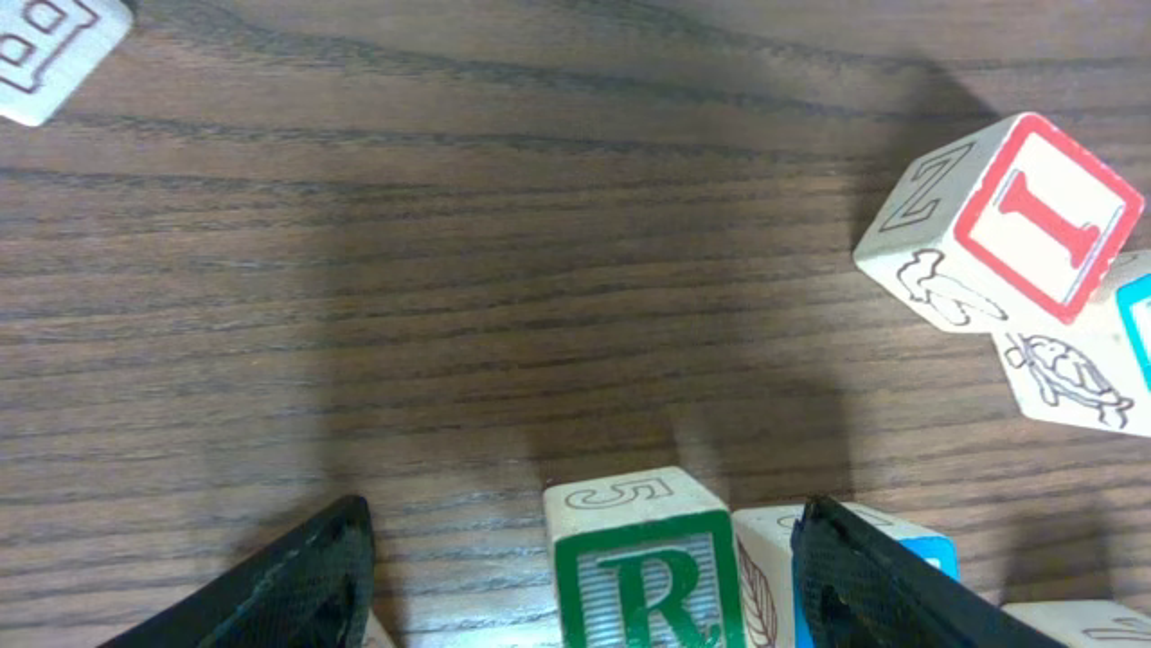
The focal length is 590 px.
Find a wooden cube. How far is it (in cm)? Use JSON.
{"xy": [641, 546], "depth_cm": 9.4}
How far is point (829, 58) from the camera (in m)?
0.132
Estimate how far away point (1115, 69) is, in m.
0.141
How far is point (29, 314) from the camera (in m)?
0.112
